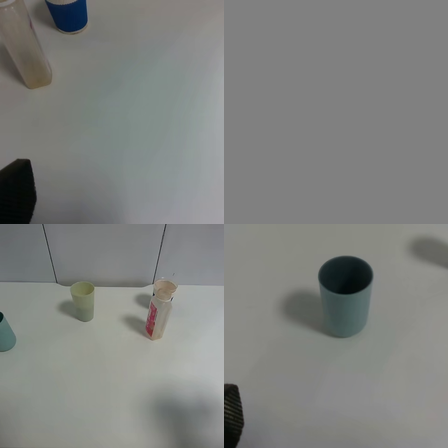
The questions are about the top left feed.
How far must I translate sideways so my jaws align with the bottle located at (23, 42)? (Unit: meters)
Left by 0.146 meters
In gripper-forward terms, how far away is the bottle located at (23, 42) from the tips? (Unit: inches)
10.2 inches
